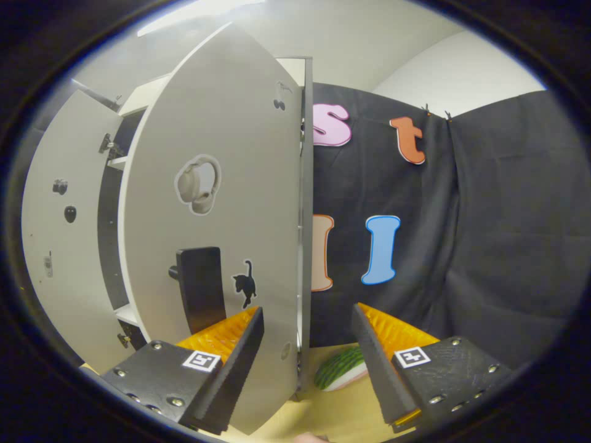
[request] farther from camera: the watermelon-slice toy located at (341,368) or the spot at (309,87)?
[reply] the watermelon-slice toy located at (341,368)
